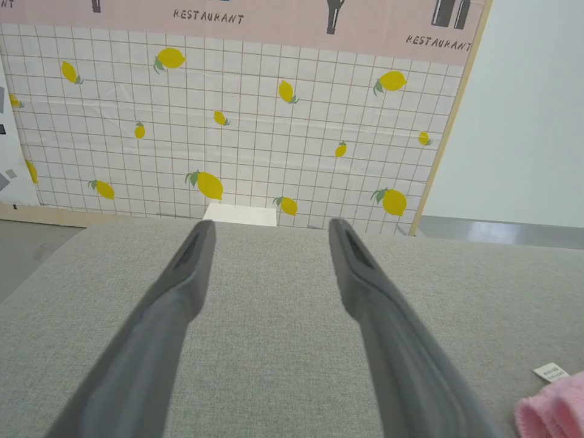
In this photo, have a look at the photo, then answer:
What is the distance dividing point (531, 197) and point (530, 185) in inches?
2.30

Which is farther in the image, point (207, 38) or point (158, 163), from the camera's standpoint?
point (158, 163)

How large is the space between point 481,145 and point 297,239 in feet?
3.23

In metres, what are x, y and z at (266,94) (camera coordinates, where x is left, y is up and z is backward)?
(0.070, 0.342, -0.797)

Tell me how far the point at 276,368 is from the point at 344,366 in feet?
0.18

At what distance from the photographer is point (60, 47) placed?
684 millimetres

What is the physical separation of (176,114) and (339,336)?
756mm

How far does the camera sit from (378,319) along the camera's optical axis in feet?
0.26

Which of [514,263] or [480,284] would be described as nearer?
[480,284]

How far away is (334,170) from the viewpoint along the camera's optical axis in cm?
92.1

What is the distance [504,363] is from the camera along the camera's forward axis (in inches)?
10.77

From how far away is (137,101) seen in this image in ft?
2.53

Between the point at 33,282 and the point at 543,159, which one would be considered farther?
the point at 543,159

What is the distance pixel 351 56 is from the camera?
0.77m

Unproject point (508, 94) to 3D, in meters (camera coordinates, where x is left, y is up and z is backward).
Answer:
(-0.709, 0.410, -1.015)

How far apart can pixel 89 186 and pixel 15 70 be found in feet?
1.21

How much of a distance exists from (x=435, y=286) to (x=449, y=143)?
0.89 metres

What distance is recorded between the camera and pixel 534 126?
1076mm

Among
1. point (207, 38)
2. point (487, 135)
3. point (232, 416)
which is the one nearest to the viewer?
point (232, 416)

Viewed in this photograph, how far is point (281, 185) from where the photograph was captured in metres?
0.93

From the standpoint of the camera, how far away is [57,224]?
3.123 feet

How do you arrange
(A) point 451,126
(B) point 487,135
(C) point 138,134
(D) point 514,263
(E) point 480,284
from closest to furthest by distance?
(E) point 480,284, (D) point 514,263, (C) point 138,134, (A) point 451,126, (B) point 487,135

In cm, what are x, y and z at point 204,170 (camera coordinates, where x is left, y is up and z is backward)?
(27.2, 15.1, -88.7)
